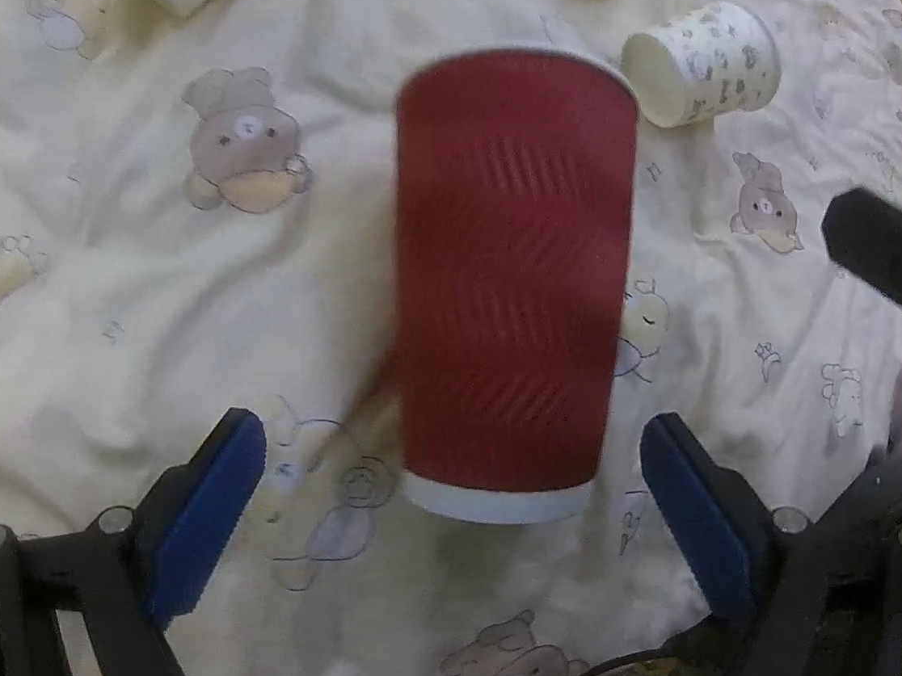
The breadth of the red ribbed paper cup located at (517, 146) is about 0.067 m.
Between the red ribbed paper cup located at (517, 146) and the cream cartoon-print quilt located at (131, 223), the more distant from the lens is the cream cartoon-print quilt.
